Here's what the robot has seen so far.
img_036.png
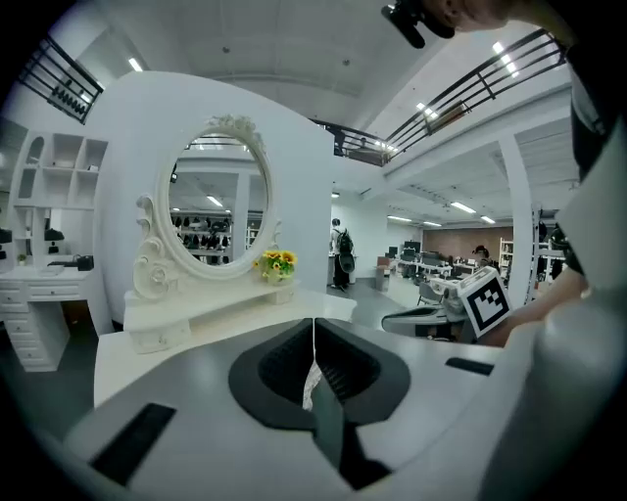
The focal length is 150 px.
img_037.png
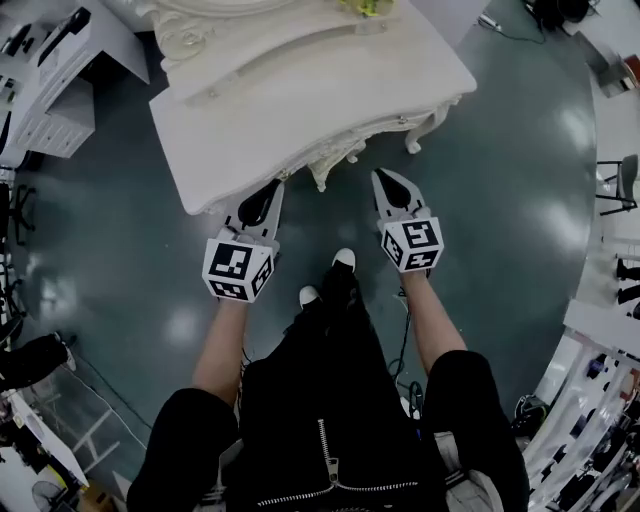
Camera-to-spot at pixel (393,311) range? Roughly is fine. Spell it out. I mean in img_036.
Two hundred twenty-five centimetres.
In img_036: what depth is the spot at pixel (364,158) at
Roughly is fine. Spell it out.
Three hundred four centimetres.
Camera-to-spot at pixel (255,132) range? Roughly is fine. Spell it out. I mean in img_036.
Fifty-four centimetres.
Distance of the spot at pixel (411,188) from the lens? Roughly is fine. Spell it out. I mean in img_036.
Three hundred seven centimetres.
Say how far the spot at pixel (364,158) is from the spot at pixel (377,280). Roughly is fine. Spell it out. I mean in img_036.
Three hundred forty centimetres.
